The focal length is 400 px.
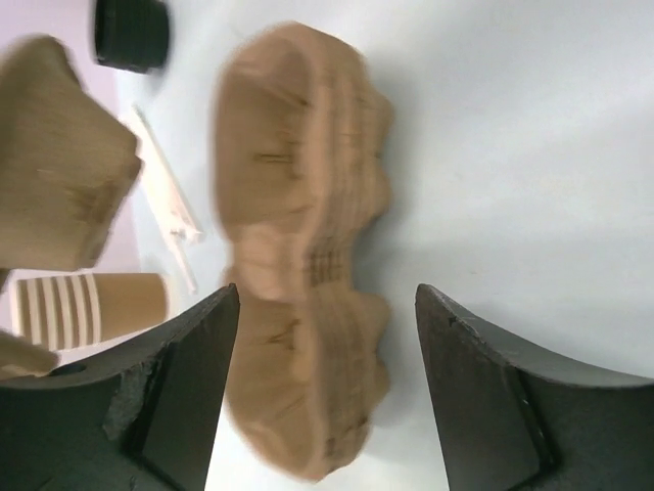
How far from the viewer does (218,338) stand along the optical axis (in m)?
0.126

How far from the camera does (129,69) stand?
445mm

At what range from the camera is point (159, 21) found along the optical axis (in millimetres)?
425

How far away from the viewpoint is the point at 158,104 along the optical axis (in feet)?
1.566

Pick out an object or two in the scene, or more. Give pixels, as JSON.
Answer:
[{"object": "brown tray", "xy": [308, 205]}]

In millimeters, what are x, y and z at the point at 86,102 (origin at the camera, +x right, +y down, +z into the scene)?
(-95, -56, 153)

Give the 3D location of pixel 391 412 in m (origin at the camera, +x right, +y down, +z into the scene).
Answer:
(0.035, 0.094, 0.228)

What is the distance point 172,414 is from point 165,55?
46.0 cm

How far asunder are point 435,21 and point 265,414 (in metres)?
0.220

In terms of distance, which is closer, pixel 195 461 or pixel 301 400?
pixel 195 461

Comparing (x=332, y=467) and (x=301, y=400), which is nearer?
(x=332, y=467)

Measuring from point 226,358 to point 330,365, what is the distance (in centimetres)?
5.2

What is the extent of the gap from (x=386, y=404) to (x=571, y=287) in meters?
0.124

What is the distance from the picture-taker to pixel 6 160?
13.7 cm

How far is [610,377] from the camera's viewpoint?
68 mm

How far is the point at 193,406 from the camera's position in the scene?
0.103 metres

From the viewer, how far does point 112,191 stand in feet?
0.542

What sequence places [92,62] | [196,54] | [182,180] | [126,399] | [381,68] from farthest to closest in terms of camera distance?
1. [92,62]
2. [182,180]
3. [196,54]
4. [381,68]
5. [126,399]
